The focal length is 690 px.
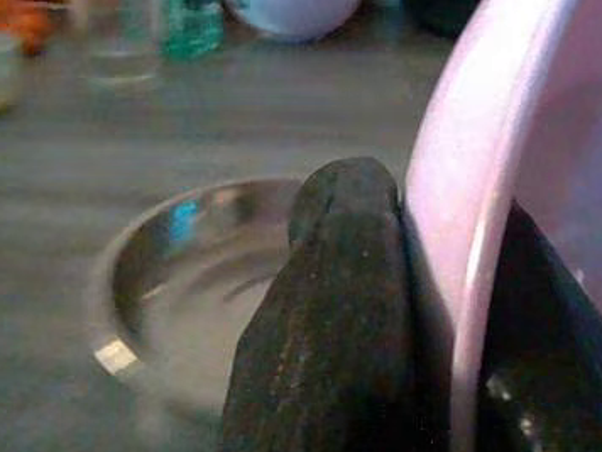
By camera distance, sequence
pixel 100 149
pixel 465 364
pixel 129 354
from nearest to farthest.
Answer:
pixel 465 364 → pixel 129 354 → pixel 100 149

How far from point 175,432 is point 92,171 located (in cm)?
20.3

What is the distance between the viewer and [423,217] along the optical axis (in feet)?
0.24

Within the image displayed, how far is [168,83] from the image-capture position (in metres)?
0.53

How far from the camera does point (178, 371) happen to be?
0.24m

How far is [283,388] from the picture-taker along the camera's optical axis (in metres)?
0.06

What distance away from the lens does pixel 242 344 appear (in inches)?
2.62

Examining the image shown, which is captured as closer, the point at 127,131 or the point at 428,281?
the point at 428,281

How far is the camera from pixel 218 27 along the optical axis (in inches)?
23.51

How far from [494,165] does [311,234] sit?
0.02m

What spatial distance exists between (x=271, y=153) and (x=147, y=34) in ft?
0.49

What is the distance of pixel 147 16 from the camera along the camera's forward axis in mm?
489

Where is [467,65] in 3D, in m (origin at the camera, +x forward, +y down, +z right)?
(0.076, -0.018, 0.019)

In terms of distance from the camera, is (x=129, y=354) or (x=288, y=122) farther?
(x=288, y=122)

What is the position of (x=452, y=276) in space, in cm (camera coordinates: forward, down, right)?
(6.4, 0.5, 1.4)

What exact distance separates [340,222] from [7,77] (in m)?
0.45

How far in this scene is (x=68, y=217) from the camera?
1.167 ft

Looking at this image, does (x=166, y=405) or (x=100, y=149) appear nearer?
(x=166, y=405)

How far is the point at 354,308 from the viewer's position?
0.205 ft

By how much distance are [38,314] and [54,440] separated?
0.226 feet

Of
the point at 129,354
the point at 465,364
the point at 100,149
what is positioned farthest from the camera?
the point at 100,149

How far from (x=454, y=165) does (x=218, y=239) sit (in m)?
0.24

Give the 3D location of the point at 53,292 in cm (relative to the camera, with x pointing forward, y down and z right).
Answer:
(30.3, 2.7, -10.6)
